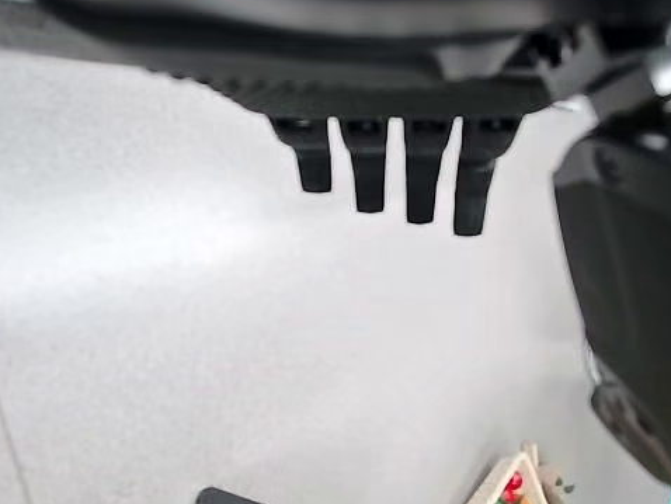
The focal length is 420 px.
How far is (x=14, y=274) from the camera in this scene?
528 millimetres

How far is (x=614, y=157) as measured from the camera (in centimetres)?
5.9

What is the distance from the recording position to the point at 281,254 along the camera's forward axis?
0.79 metres

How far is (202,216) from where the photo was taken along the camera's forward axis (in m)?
0.69

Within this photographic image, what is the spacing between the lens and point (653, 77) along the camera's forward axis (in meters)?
0.05

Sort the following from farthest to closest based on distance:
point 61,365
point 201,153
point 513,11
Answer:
point 201,153, point 61,365, point 513,11

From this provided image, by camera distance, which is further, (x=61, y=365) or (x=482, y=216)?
(x=61, y=365)

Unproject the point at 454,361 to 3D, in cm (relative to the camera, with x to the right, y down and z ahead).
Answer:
(31.6, 28.9, 111.0)

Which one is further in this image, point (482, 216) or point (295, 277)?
point (295, 277)

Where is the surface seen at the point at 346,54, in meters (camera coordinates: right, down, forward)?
(0.002, -0.026, 0.056)

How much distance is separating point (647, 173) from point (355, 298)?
0.85 m

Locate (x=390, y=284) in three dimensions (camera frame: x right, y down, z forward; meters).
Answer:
(0.130, 0.072, 0.982)

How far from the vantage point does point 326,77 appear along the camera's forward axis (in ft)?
0.21

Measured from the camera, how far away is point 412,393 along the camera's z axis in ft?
3.18

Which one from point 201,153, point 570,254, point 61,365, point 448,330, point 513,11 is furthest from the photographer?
point 448,330

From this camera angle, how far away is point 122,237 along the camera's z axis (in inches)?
24.13

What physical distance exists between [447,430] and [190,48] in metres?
1.12

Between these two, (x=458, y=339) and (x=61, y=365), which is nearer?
(x=61, y=365)

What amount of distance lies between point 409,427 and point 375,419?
113mm

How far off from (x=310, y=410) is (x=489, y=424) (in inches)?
25.94

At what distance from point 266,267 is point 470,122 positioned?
680 mm

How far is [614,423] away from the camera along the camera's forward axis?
8.8 centimetres

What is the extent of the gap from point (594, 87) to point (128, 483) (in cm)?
65.8
